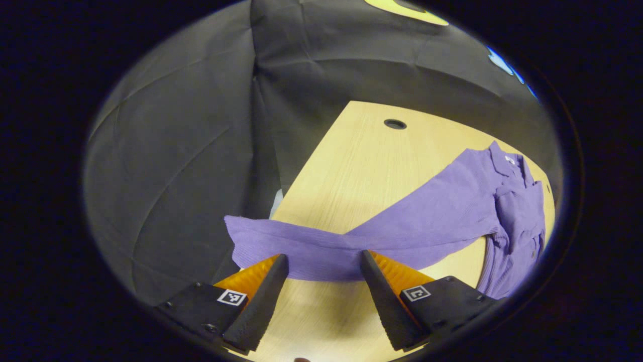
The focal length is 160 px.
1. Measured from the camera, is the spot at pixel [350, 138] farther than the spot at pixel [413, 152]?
Yes.
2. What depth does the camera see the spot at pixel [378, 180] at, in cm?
22.9 cm.
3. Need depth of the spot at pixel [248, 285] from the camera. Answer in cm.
8.1 cm.
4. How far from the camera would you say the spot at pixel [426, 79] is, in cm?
32.2 cm.
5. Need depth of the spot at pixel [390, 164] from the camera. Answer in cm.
25.1 cm.
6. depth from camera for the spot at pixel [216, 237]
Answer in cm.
52.0 cm.
